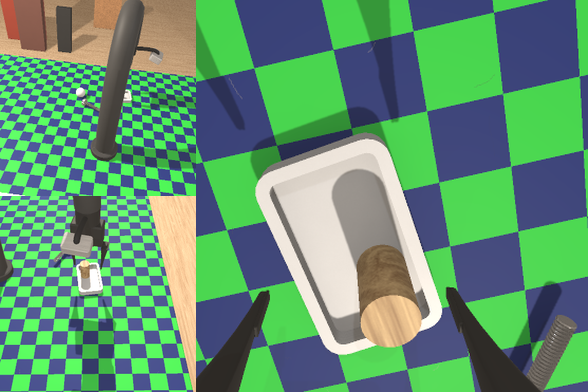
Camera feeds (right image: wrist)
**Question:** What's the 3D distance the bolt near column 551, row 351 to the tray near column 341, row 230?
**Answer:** I'd say 13.8 cm.

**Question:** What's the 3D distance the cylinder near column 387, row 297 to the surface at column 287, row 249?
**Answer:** I'd say 6.0 cm.

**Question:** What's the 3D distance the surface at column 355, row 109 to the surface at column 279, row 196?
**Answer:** I'd say 5.9 cm.

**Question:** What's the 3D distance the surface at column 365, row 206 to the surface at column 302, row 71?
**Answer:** I'd say 7.6 cm.

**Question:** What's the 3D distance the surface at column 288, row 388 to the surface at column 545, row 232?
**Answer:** I'd say 18.0 cm.

